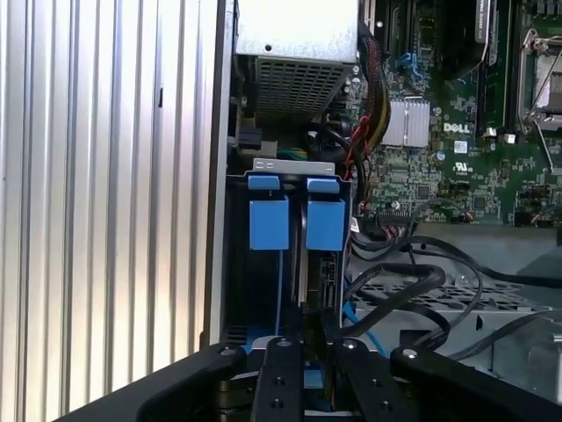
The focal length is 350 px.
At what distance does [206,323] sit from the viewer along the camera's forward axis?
17.3 centimetres

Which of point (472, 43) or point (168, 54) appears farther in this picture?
point (168, 54)

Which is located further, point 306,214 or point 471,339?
point 471,339

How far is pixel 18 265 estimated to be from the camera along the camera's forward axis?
317 millimetres

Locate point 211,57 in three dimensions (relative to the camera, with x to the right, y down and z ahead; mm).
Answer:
(-67, -152, 334)

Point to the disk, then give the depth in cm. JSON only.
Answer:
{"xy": [324, 225], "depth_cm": 18.7}

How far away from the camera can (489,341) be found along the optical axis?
9.65 inches

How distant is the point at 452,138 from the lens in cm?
33.3

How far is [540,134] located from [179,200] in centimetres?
35.5

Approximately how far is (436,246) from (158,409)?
322mm

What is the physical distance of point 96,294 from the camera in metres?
0.32

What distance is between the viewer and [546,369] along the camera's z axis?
205 mm

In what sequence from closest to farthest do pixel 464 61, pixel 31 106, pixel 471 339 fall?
pixel 471 339, pixel 464 61, pixel 31 106

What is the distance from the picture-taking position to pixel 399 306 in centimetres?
24.8

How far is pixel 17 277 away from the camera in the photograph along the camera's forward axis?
31.7cm

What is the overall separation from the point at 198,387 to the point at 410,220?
0.28m

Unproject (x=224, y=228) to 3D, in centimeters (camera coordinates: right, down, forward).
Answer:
(-2.8, 0.6, 17.7)

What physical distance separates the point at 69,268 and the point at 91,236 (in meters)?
0.04
